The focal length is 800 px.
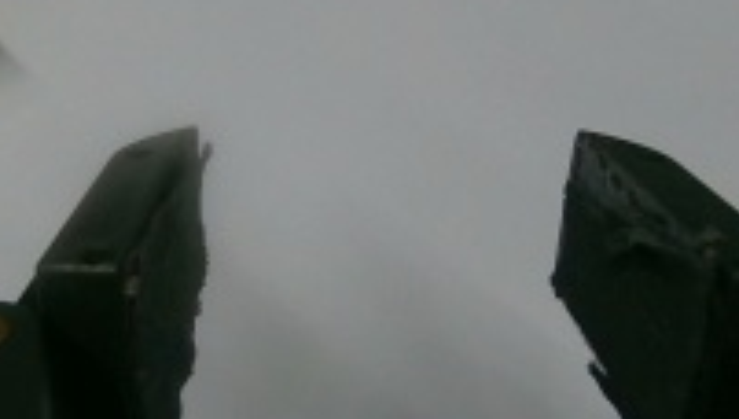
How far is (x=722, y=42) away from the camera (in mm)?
270

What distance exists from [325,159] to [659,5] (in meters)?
0.139

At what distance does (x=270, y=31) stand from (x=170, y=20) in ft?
0.103

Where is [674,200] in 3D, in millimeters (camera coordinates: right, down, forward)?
(31, -1, 84)

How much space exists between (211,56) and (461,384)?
4.73 inches

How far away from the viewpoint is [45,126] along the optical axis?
0.692 feet

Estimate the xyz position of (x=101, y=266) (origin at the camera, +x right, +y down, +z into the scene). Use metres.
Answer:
(-0.024, 0.005, 0.069)

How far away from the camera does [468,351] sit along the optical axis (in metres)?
0.189

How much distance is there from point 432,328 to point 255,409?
4.5cm

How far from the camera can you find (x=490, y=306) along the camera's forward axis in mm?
197

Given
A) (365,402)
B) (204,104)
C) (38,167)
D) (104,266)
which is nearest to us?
(104,266)

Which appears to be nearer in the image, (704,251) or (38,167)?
(704,251)

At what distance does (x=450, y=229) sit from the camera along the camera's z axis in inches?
8.24

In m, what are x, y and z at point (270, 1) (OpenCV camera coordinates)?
(-0.032, -0.068, 0.254)

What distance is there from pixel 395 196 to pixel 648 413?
0.433 feet

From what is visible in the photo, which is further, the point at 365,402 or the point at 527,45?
the point at 527,45

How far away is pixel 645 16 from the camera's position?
274 mm

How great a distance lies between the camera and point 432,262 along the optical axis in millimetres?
202

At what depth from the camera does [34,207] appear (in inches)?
7.67

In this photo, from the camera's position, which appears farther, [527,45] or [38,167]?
[527,45]

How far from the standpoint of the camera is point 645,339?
0.085 metres

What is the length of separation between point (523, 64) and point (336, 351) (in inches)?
4.59

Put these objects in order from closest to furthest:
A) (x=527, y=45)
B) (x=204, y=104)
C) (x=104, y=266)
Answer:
(x=104, y=266), (x=204, y=104), (x=527, y=45)
